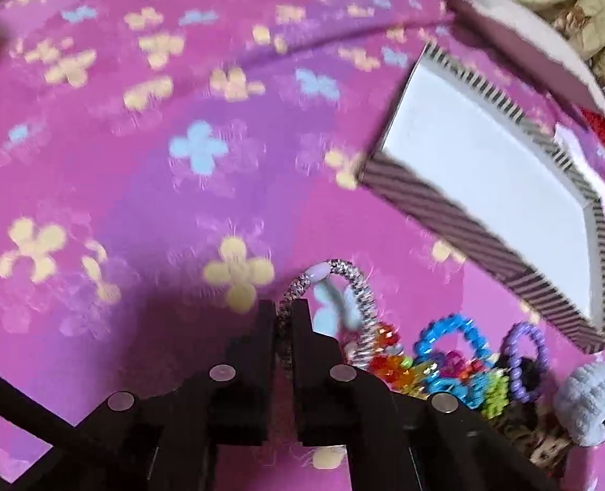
Prompt: Distance of pixel x=389, y=75 from the lens?
Response: I'd estimate 0.308 meters.

Prompt: I'm trying to tell which is farther from the camera, pixel x=533, y=369 or pixel x=271, y=50.
Response: That would be pixel x=271, y=50.

Prompt: Find the distance between pixel x=152, y=131 and the camera.
Response: Its depth is about 0.196 meters.

Prompt: the depth at pixel x=280, y=271?
Response: 0.188 meters, roughly.

Prompt: Give the depth of pixel x=554, y=240 relative to the camera.
Response: Maybe 0.290 meters.

